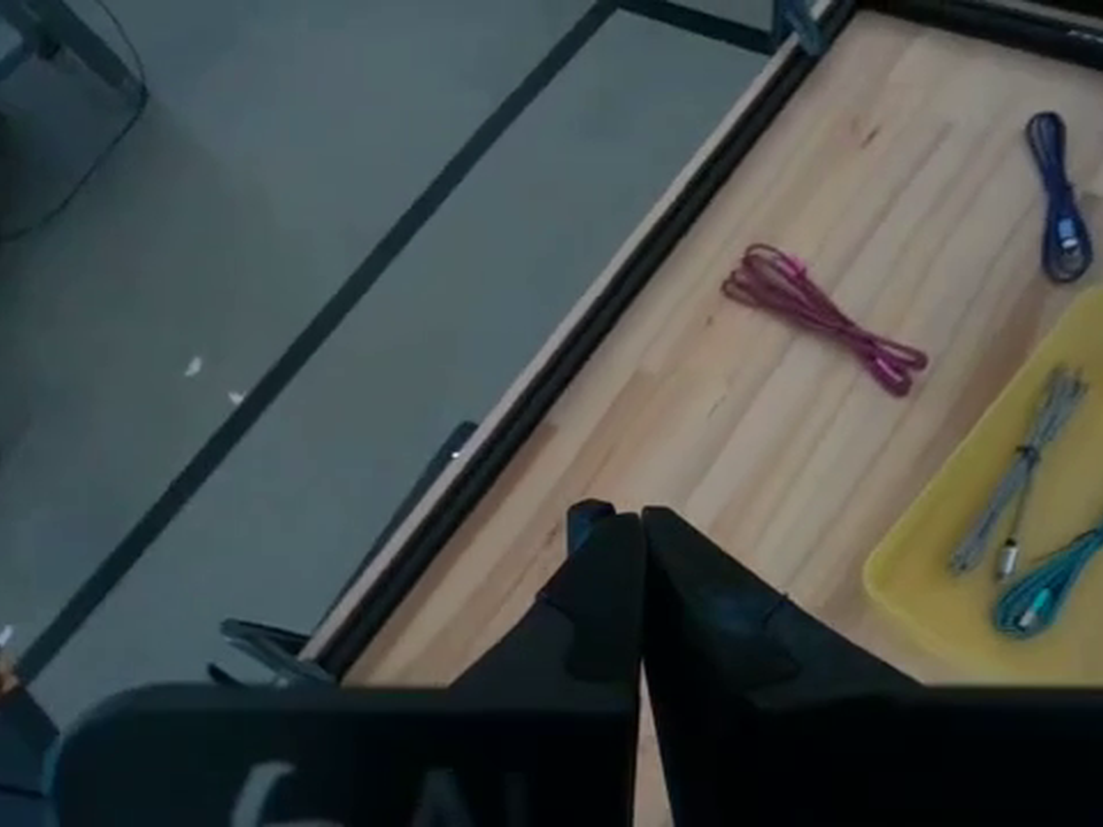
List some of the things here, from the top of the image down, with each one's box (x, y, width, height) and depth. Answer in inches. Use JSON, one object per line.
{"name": "dark blue cable", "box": [1025, 113, 69, 172], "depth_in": 21.2}
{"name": "pink cable", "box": [722, 244, 206, 153], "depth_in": 23.2}
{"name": "gray cable", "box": [949, 365, 138, 214], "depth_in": 19.4}

